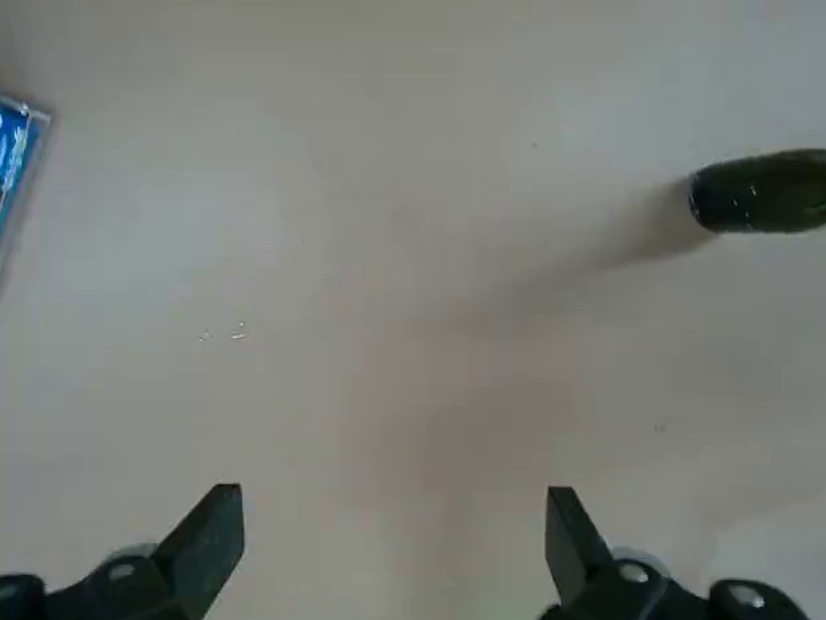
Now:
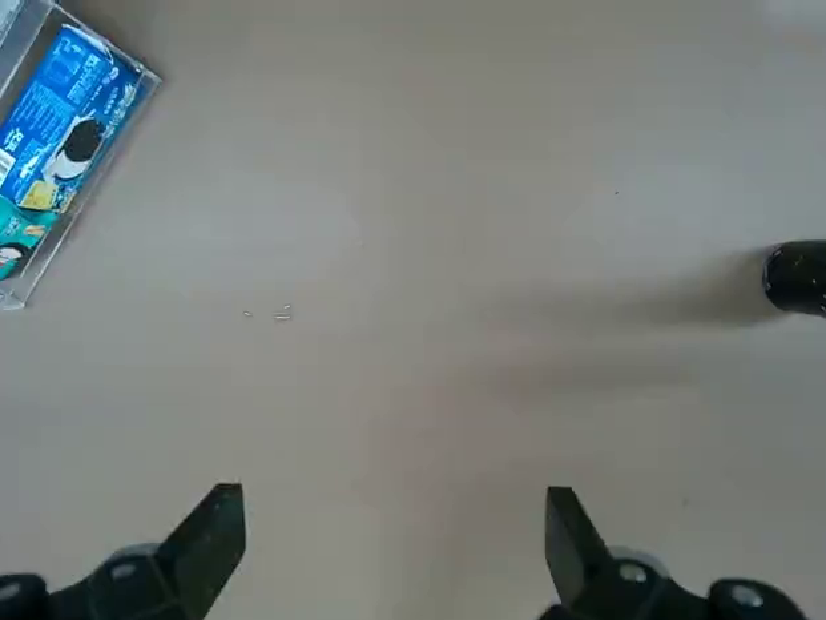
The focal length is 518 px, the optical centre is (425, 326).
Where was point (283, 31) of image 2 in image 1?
[172, 43]
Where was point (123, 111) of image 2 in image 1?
[18, 158]
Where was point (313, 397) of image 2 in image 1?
[286, 406]
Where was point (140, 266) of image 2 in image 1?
[79, 314]
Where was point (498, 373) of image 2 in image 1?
[460, 345]
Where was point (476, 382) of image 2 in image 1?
[441, 358]
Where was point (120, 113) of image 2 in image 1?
[15, 161]
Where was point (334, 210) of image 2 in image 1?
[266, 219]
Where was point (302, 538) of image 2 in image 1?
[305, 541]
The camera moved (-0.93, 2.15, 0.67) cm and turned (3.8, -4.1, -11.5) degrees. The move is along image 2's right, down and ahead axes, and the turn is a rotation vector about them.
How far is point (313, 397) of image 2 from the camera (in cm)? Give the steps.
In image 1: (286, 406)
Lens distortion: small
With the camera's turn undone = (286, 406) rotated by (-3.8, 4.1, 11.5) degrees = (307, 414)
Parallax in y = 414 - 397 = 17 px
Pixels from centre = 414 - 326 = 88 px
Depth = (focal length * move down - pixels from centre * move ahead) / parallax = (518 * 2.15 - 88 * 0.67) / 17 = (1113.7 - 58.96) / 17 = 1054.74 / 17 = 62.0 cm
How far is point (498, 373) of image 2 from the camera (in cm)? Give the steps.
In image 1: (460, 345)
Lens distortion: small
With the camera's turn undone = (460, 345) rotated by (-3.8, 4.1, 11.5) degrees = (489, 390)
Parallax in y = 390 - 373 = 17 px
Pixels from centre = 390 - 326 = 64 px
Depth = (focal length * move down - pixels from centre * move ahead) / parallax = (518 * 2.15 - 64 * 0.67) / 17 = (1113.7 - 42.88) / 17 = 1070.82 / 17 = 63.0 cm
